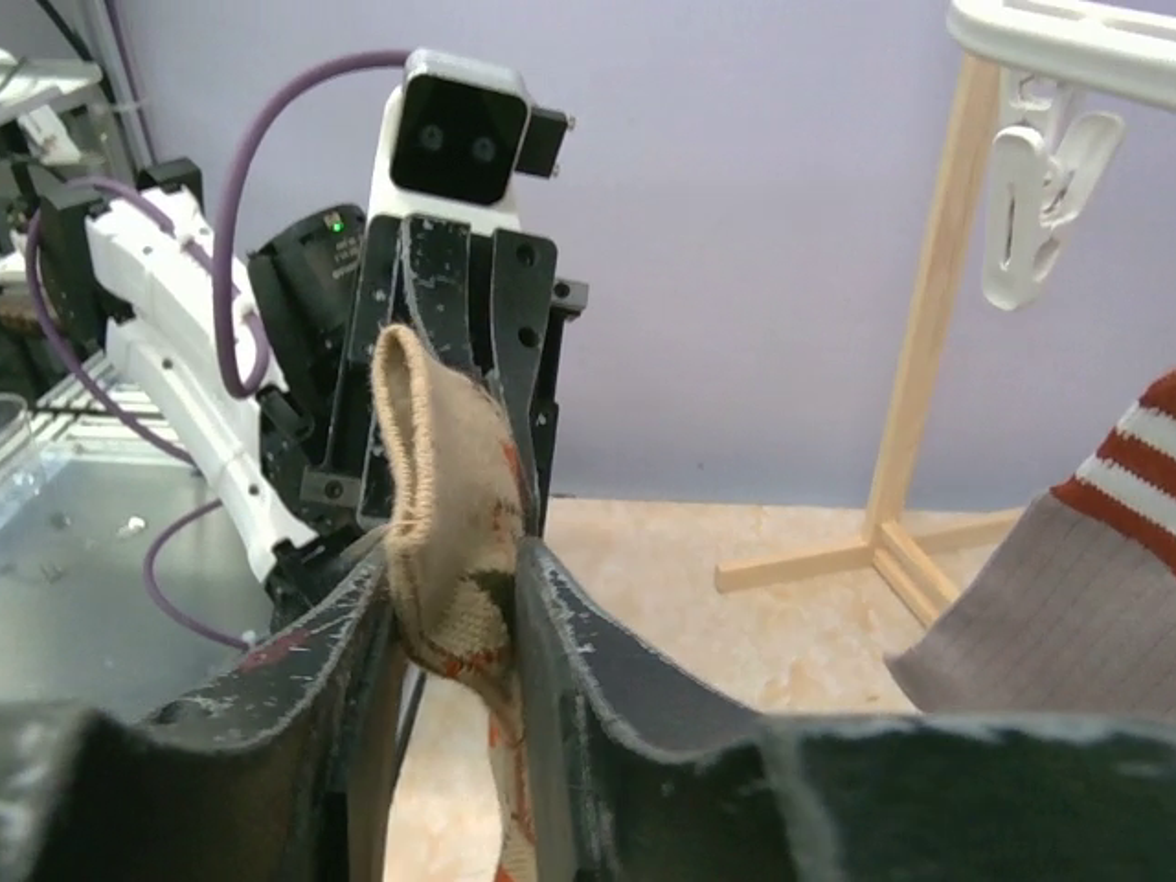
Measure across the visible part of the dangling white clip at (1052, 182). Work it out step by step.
True size: about 5.4 cm
Opposite edges: (1038, 293), (1065, 85)
Apparent size = sqrt((1065 - 1038)^2 + (293 - 85)^2) = 210 px
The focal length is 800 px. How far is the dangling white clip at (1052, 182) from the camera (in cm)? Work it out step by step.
Depth = focal length * true size / apparent size = 800 * 5.4 / 210 = 20.6 cm
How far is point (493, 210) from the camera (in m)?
0.27
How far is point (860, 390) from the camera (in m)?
0.71
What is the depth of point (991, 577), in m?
0.25
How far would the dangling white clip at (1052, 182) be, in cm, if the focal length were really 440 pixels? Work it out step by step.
Depth = focal length * true size / apparent size = 440 * 5.4 / 210 = 11.3 cm
